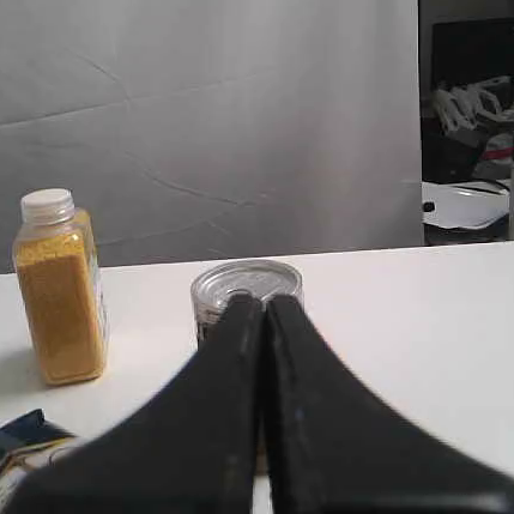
range to the spice bottle near (60, 291) (mm): 485
the can near (234, 280) ahead of fingertips along the approach axis (mm): 260
the can near (234, 280) left-right offset relative to the gripper (mm): left: 13
sideways offset of the spice bottle near (60, 291) from fingertips (mm): left: 157
